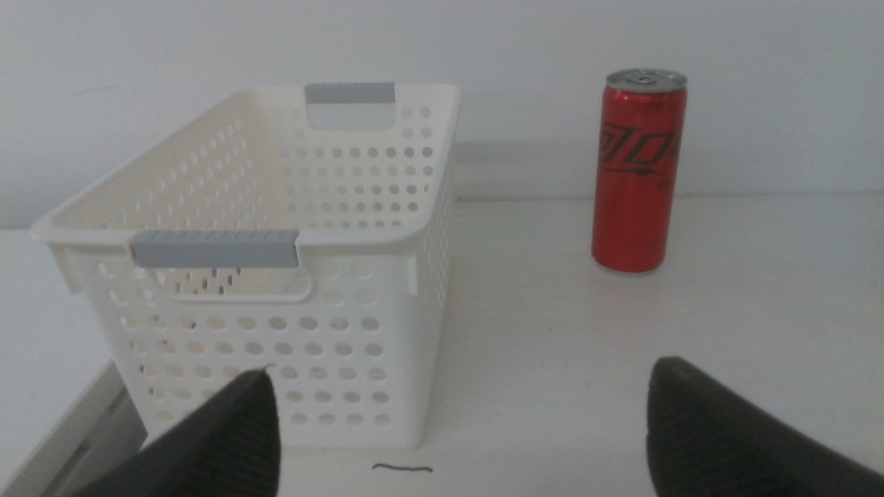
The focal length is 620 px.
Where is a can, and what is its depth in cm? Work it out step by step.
Location: (636, 174)
Endpoints: (630, 272), (647, 69)
Span in the image = √((647 - 630)² + (272 - 69)²) = 204 px
Actual span ≈ 15.1 cm
Distance = focal length · actual span / span in the image = 620 · 15.1 / 204 = 45.9 cm
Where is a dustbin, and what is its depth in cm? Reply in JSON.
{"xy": [276, 262], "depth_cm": 25.8}
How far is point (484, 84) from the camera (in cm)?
57.7
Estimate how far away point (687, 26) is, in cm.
54.3
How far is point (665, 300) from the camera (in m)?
0.46
